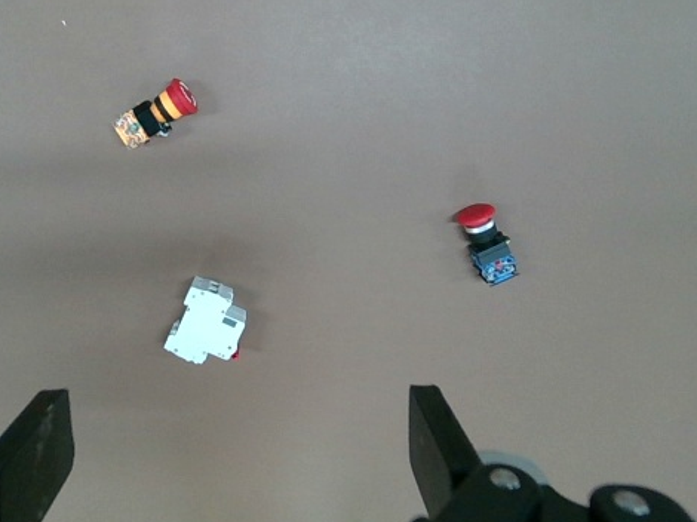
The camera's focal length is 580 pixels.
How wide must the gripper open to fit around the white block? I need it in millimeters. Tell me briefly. It's about 64 mm across.
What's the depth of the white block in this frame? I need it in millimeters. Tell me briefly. That's 578 mm.
